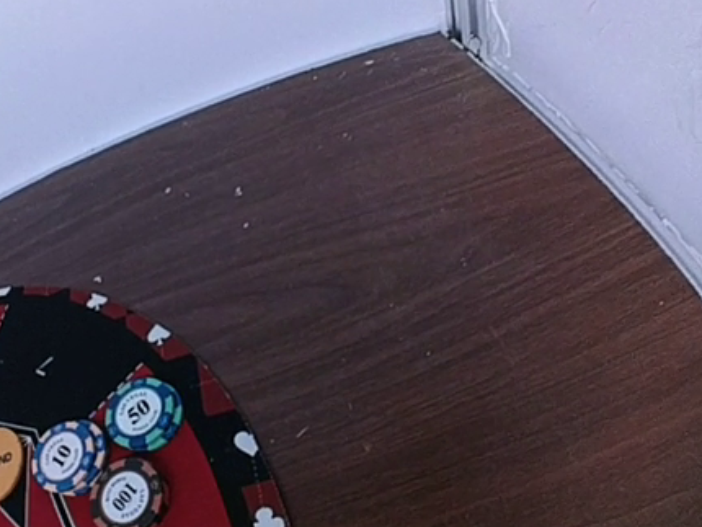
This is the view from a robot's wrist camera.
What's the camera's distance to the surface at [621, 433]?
approximately 0.227 meters
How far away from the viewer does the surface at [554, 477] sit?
approximately 0.220 meters
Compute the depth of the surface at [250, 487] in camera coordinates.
approximately 0.235 meters
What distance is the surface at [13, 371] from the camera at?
approximately 0.300 meters
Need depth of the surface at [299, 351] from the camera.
approximately 0.282 meters
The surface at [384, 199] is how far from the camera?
approximately 0.345 meters
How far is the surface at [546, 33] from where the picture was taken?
approximately 0.420 meters
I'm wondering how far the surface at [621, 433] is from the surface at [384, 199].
approximately 0.195 meters
